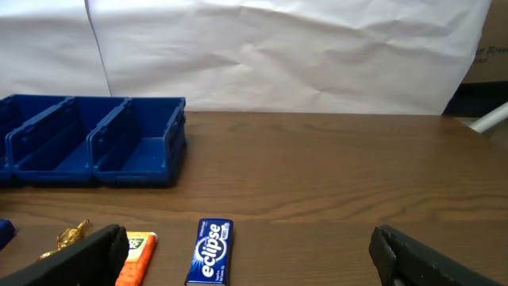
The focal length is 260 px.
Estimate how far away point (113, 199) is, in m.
0.35
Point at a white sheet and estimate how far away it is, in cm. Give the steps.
Location: (278, 55)
Endpoints: (103, 57), (474, 57)
Apparent span = 474 − 103 = 371 px
Physical span ≈ 81.3 cm
Distance from the camera = focal length × physical span / apparent span = 260 × 81.3 / 371 = 57.0 cm
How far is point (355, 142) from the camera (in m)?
0.52
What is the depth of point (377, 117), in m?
0.63
